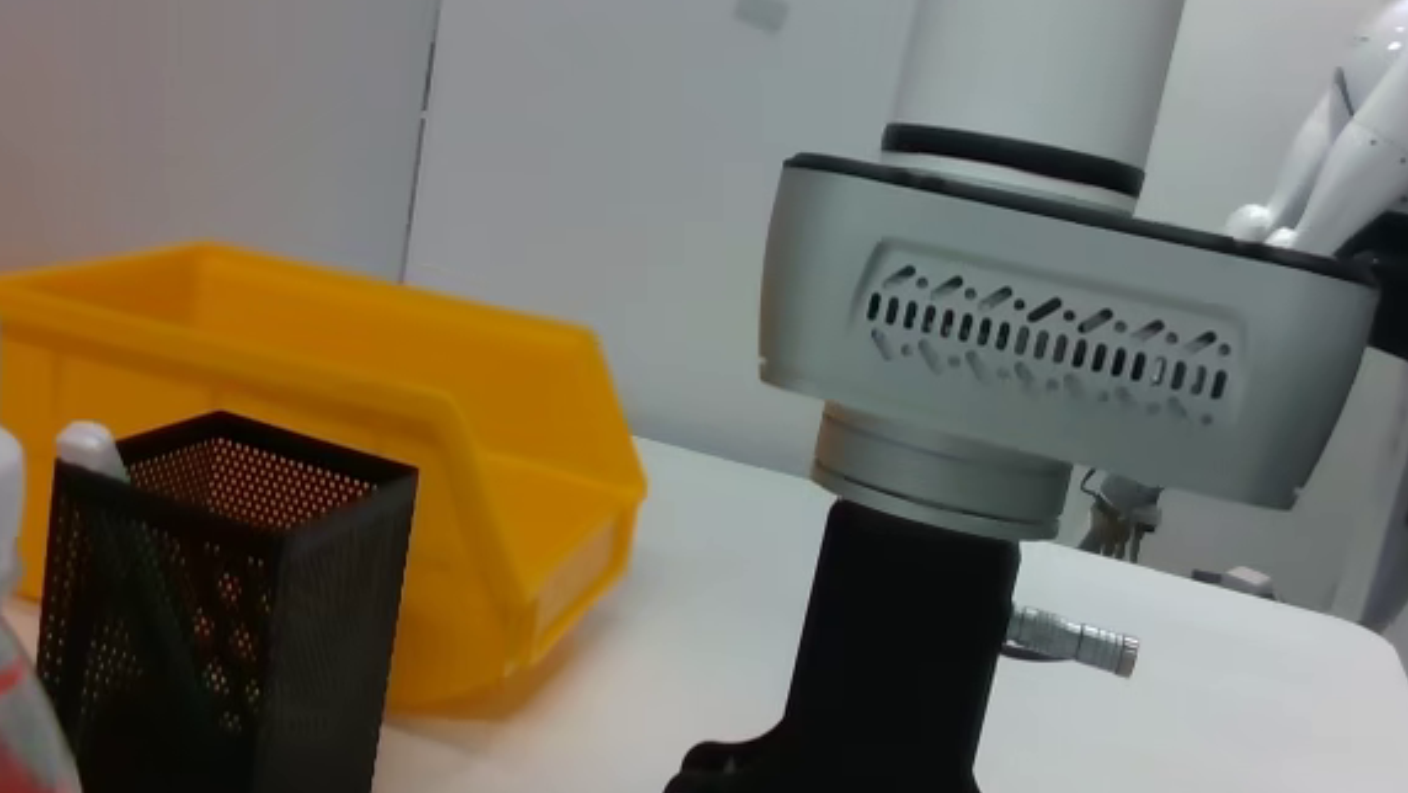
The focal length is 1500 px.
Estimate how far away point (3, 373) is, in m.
0.530
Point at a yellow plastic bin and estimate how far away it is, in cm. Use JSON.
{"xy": [493, 400], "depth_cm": 61.2}
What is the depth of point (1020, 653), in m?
0.662
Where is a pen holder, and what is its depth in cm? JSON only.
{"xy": [220, 597], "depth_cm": 38.2}
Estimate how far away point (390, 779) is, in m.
0.477
